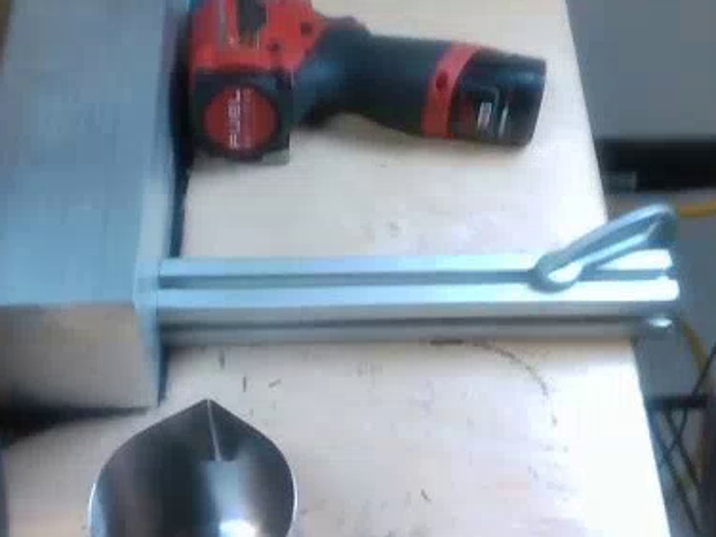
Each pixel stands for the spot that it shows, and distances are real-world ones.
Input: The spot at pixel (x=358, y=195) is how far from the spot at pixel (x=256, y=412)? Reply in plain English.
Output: Somewhere around 0.138 m.
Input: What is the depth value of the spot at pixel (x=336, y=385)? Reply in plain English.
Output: The spot at pixel (x=336, y=385) sits about 0.536 m away.
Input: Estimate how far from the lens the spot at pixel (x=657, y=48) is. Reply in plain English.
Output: The depth is 1.395 m.
